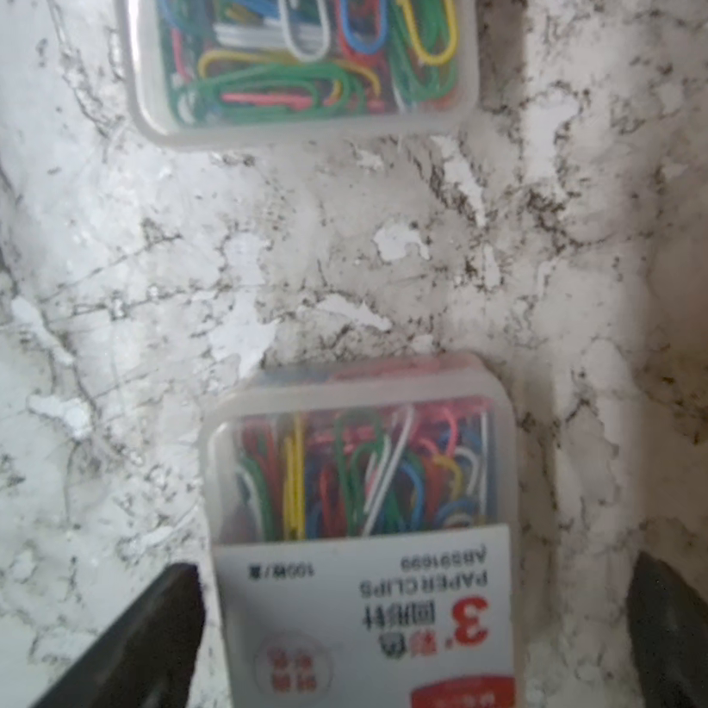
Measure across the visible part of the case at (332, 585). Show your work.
True size ≈ 4.8 cm
Endpoints: (219, 596), (516, 569)
Size in the image = √((516 − 219)² + (596 − 569)²) = 298 px
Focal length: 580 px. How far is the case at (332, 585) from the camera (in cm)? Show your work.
Depth = focal length × true size ÷ size in the image = 580 × 4.8 ÷ 298 = 9.3 cm
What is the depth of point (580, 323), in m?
0.12
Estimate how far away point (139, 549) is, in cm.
11.9
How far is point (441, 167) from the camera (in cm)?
11.1
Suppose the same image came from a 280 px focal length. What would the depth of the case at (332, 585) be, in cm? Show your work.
Depth = focal length × true size ÷ size in the image = 280 × 4.8 ÷ 298 = 4.5 cm
